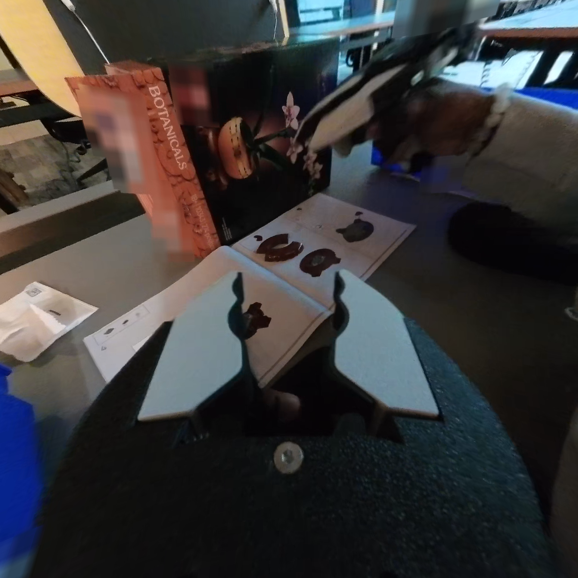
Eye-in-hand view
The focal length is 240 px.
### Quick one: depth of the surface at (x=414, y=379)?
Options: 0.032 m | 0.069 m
0.069 m

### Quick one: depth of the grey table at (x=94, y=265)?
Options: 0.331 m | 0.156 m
0.331 m

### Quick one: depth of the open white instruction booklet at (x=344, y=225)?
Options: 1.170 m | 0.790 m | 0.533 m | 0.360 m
0.360 m

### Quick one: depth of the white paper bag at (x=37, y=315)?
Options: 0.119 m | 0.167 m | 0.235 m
0.235 m

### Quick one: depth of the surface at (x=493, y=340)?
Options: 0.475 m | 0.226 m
0.226 m

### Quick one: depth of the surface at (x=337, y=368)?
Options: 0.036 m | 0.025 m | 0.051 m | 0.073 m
0.073 m

